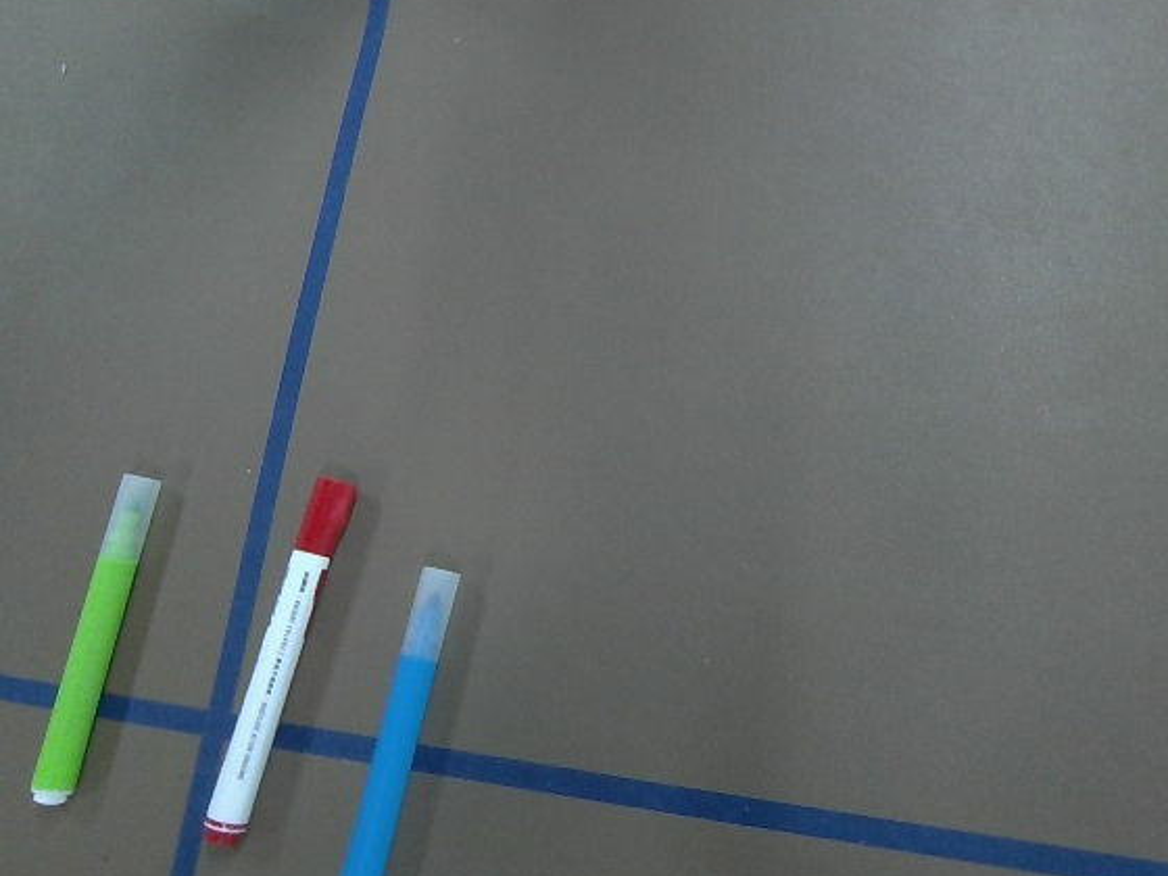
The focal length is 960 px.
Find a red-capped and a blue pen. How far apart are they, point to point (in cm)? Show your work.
Red-capped: pixel (330, 503), depth ≈ 39.5 cm
Blue pen: pixel (391, 764), depth ≈ 36.4 cm
Offset across the image ≈ 10.2 cm
Depth offset = 39.5 - 36.4 = 3.1 cm
Total distance = sqrt(offset across the image^2 + depth offset^2) = sqrt(10.2^2 + 3.1^2) = 10.7 cm
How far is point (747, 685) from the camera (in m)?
0.37
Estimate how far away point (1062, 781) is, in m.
0.34
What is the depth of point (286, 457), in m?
0.41
